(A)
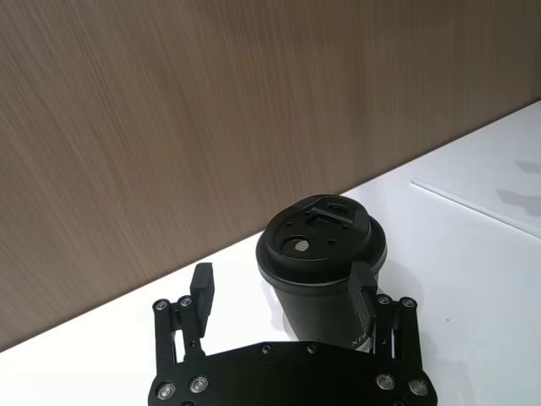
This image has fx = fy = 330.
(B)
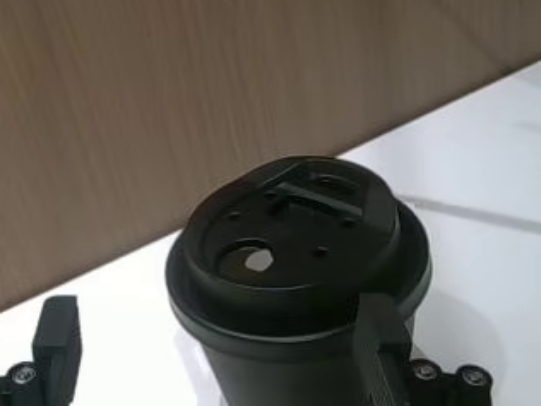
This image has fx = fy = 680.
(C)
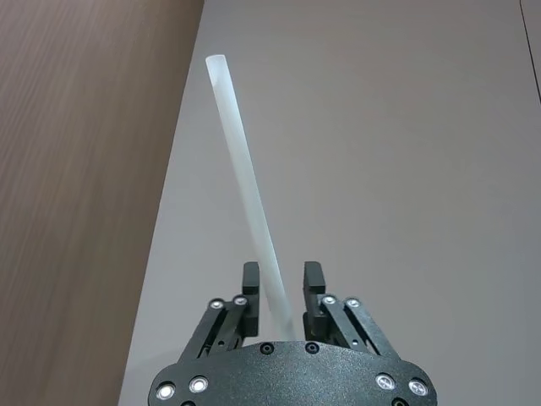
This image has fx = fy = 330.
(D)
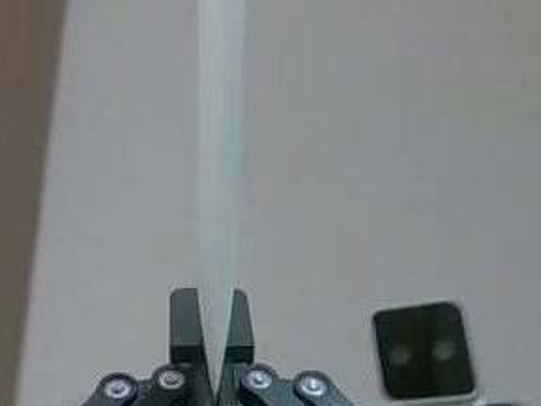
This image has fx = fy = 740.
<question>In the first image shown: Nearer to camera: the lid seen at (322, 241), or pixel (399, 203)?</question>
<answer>lid seen at (322, 241)</answer>
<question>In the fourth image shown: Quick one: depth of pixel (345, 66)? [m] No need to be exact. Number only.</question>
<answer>0.64</answer>
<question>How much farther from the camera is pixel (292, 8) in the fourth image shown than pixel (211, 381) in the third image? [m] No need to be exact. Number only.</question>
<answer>0.56</answer>
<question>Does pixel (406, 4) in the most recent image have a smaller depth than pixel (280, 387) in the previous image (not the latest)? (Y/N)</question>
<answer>N</answer>
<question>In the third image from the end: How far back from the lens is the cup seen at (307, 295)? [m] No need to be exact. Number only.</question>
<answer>0.19</answer>
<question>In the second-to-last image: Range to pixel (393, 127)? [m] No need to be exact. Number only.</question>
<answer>0.61</answer>
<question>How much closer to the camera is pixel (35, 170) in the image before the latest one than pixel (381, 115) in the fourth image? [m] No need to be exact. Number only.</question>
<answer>0.24</answer>
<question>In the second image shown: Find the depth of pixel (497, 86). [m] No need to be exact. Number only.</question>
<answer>0.51</answer>
